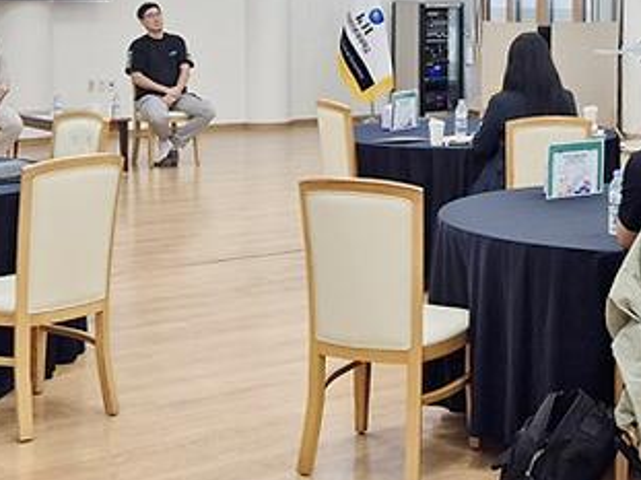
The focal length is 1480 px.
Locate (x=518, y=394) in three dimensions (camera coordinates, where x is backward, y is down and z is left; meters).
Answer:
(-4.29, 0.45, -0.57)

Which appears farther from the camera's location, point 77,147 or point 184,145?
point 184,145

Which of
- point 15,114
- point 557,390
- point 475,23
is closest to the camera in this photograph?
point 557,390

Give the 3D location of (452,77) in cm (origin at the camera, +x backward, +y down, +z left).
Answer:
(-1536, -170, -137)

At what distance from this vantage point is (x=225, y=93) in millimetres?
14591

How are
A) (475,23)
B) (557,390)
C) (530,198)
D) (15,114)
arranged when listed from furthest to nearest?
(475,23) → (15,114) → (530,198) → (557,390)

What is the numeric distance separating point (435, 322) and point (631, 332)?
911 millimetres

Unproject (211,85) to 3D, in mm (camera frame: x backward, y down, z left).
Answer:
(-14483, -1504, 1055)

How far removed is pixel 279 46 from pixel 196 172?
344 cm

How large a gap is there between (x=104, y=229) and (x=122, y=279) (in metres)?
2.41

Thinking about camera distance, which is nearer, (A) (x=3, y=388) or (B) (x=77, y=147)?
(A) (x=3, y=388)

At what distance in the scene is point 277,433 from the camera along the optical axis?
4.93m

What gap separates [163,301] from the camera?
697cm

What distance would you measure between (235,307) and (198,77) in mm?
7905

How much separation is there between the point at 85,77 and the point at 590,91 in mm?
4617

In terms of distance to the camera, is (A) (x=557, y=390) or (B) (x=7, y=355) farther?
(B) (x=7, y=355)

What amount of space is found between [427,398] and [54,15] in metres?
9.68

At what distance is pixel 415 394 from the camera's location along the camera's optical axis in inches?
169

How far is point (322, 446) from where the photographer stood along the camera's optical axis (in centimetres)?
479

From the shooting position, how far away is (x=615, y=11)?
13.5m

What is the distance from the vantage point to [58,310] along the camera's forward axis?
498cm

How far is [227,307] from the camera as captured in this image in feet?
22.3

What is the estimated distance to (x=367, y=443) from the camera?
4787mm
